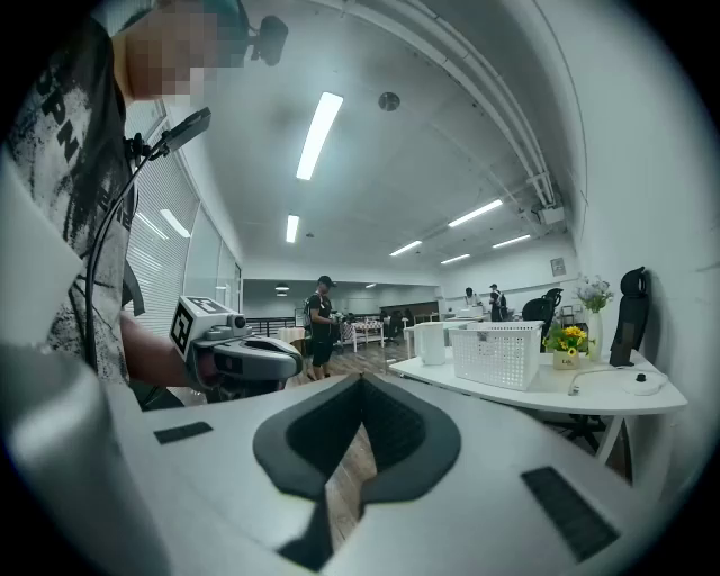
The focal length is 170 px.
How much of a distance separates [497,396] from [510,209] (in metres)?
5.467

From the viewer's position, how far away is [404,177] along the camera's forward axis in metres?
3.052

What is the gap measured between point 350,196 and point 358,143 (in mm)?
1411

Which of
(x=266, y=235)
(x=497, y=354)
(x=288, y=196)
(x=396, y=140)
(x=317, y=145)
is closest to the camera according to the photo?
(x=497, y=354)

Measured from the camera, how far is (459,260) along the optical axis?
6193 millimetres

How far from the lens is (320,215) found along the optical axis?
14.081ft

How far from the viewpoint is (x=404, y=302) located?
659.3 centimetres

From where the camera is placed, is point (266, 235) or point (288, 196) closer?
point (288, 196)

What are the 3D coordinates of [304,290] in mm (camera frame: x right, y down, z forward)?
(-2174, -11, 6237)

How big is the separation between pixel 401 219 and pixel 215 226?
443.2 cm

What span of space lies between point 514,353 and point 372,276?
581.0cm

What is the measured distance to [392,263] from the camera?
6521 millimetres

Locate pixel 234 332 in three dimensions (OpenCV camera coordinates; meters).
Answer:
(-0.177, 0.058, 0.201)

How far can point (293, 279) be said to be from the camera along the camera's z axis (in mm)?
5052

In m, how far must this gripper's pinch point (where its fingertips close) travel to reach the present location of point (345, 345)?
5.440

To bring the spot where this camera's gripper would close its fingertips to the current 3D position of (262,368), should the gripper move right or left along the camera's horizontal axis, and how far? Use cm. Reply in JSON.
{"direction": "left", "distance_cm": 9.5}

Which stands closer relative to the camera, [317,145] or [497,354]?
[497,354]

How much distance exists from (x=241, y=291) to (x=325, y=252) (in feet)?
9.462

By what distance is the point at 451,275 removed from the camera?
639.4 centimetres

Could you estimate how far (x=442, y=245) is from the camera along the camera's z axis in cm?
620.8

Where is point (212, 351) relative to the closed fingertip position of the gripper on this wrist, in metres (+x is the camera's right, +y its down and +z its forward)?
(-0.160, 0.014, 0.041)

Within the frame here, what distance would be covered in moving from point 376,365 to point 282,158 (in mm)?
4302

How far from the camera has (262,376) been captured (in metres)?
0.151

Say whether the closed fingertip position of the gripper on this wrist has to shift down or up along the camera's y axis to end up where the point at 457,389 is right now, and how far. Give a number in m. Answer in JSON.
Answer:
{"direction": "down", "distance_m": 0.331}

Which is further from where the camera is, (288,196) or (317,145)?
(288,196)

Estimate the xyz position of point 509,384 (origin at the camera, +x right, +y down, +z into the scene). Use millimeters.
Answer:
(521, 330, 446)

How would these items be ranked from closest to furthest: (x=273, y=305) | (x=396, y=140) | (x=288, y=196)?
1. (x=396, y=140)
2. (x=288, y=196)
3. (x=273, y=305)
